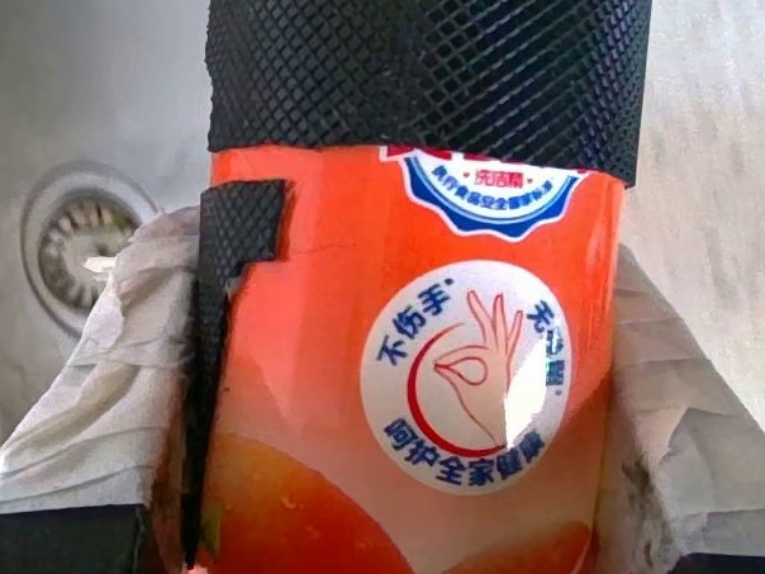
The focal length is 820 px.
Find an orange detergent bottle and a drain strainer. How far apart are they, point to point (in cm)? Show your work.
Orange detergent bottle: at (412, 423), depth ≈ 9.5 cm
Drain strainer: at (90, 208), depth ≈ 51.8 cm
Gap in the image plane ≈ 15.6 cm
Depth gap = 51.8 − 9.5 = 42.3 cm
Distance = √(gap in the image plane² + depth gap²) = √(15.6² + 42.3²) = 45.1 cm
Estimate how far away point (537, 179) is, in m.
0.095
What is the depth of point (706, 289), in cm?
18.0
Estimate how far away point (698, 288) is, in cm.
18.1
